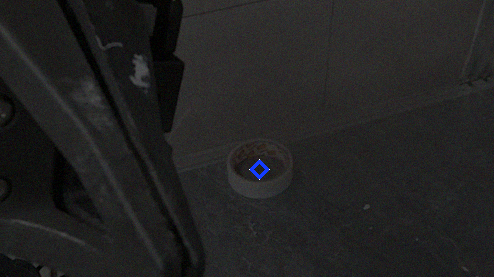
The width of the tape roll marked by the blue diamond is 3.7 inches.
